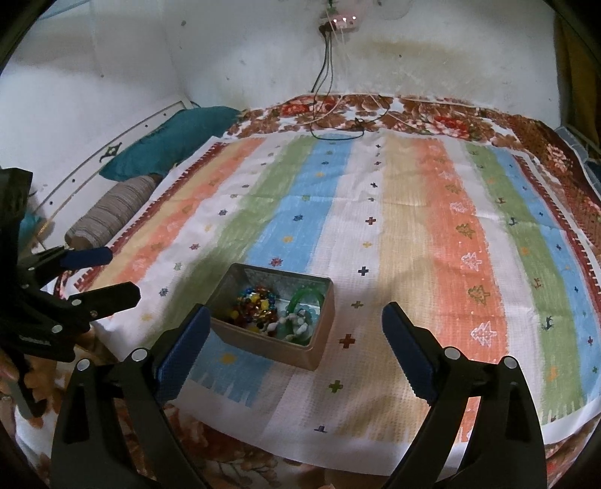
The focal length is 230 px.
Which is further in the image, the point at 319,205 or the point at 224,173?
the point at 224,173

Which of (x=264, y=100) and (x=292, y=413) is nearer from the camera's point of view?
(x=292, y=413)

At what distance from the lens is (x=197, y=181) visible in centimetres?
68.1

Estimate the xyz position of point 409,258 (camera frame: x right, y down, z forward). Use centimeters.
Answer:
(17.1, 2.0, 33.3)

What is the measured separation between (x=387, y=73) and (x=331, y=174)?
671 mm

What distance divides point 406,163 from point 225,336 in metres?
0.563

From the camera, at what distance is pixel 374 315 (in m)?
0.278

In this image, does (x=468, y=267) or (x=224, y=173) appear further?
(x=224, y=173)

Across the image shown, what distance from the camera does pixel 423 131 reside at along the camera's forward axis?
66.6 centimetres

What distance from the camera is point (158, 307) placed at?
0.340 meters

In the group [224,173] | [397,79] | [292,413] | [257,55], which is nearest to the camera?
[292,413]

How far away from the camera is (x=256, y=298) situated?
0.329 m

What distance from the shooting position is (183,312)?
0.327 metres

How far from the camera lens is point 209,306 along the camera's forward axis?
26.3 centimetres

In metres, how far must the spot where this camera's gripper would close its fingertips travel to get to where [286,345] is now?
0.105

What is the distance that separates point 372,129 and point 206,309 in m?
0.824

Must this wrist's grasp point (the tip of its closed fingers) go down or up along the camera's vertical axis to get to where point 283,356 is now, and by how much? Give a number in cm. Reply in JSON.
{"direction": "down", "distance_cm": 8.6}

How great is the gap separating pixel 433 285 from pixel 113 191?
3.298 feet

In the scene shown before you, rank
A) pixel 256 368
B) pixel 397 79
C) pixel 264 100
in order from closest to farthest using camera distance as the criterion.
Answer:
pixel 256 368, pixel 397 79, pixel 264 100

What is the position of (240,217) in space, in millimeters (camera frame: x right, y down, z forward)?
(-128, -60, 487)

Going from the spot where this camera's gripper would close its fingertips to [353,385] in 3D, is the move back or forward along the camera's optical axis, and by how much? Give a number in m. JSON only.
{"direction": "forward", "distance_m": 0.087}

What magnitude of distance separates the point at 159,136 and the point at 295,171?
0.701 meters

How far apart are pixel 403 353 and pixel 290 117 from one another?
40.56 inches

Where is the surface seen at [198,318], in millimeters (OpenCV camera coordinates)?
(-47, 33, 95)

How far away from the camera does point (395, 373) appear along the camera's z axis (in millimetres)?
217

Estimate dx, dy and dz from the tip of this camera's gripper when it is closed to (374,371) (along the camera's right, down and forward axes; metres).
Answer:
(0.083, 0.105, 0.095)

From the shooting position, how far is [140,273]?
41.1 centimetres
